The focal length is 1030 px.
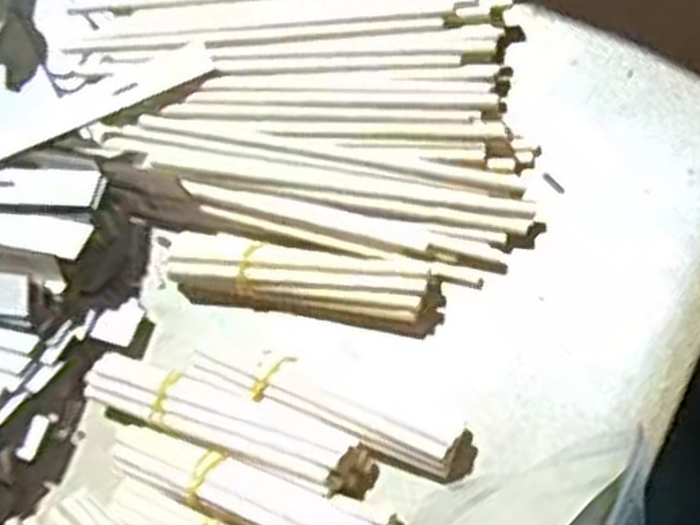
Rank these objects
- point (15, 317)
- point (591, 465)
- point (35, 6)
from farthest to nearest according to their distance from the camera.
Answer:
1. point (35, 6)
2. point (15, 317)
3. point (591, 465)

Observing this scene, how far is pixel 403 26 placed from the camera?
404 mm

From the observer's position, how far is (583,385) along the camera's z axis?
0.371 meters

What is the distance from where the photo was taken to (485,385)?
0.382 meters

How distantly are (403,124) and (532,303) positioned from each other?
85mm

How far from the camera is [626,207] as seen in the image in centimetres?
38.5

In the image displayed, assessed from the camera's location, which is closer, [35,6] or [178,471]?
[178,471]

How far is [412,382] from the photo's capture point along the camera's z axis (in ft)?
1.277

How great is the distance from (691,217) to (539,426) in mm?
97

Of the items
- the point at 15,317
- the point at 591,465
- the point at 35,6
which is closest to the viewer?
the point at 591,465

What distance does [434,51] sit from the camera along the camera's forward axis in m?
0.400

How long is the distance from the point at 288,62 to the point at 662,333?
179 millimetres

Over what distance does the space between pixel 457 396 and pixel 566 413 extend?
0.135ft

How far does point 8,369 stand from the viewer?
0.395 metres

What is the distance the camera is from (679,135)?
38.7 cm

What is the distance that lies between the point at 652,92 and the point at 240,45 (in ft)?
0.540

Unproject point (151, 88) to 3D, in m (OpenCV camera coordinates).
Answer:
(-0.075, -0.068, 0.409)

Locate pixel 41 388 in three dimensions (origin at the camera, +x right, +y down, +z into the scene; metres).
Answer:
(-0.109, 0.044, 0.398)

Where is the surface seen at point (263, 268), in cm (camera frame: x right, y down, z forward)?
(-3.1, 0.2, 39.7)

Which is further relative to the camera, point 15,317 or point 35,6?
point 35,6

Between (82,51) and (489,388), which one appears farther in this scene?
(82,51)

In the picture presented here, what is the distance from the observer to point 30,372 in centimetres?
39.8

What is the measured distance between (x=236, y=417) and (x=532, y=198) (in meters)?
0.136
